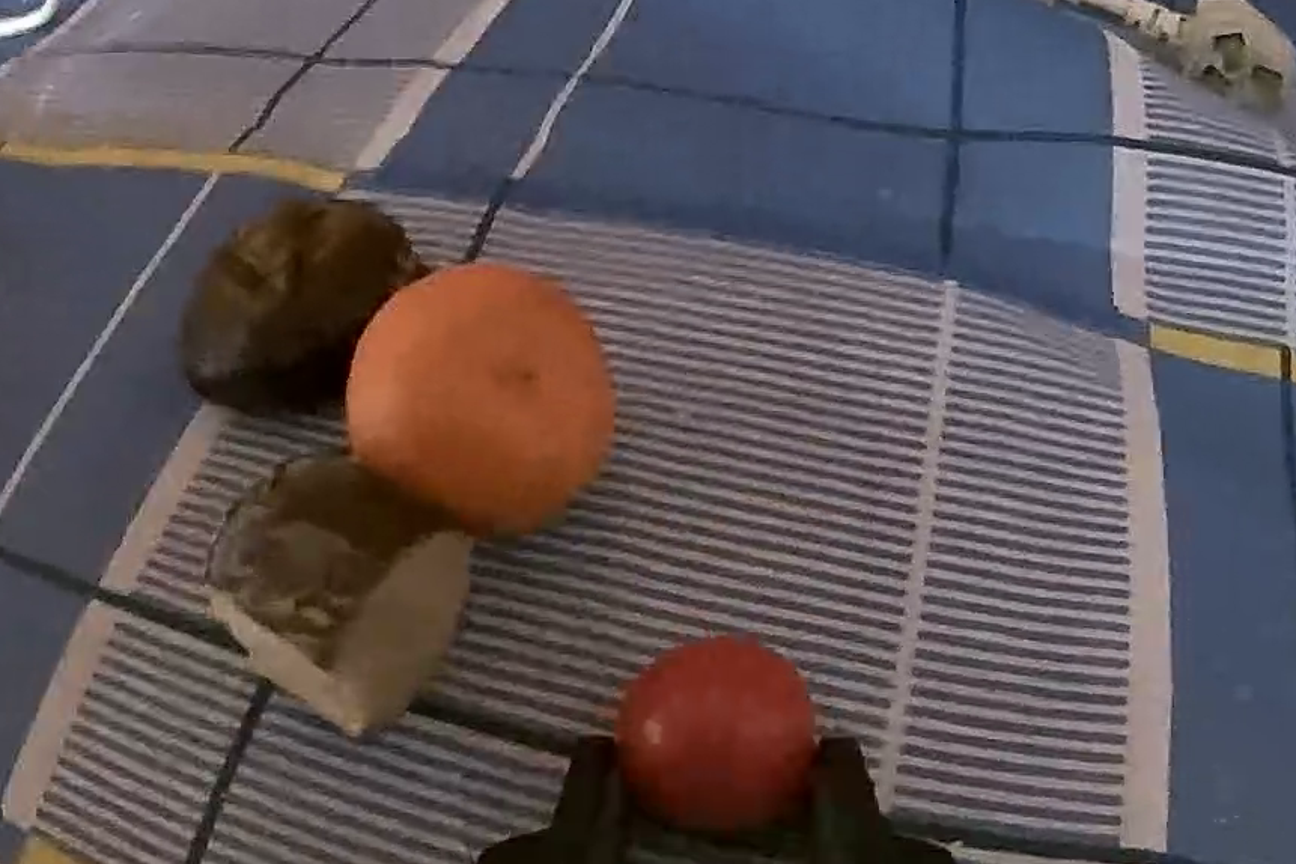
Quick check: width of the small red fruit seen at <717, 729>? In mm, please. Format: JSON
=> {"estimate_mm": 25}
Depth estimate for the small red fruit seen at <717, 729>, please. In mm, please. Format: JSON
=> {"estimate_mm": 109}
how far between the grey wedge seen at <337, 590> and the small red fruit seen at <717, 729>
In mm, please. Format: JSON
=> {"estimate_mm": 49}
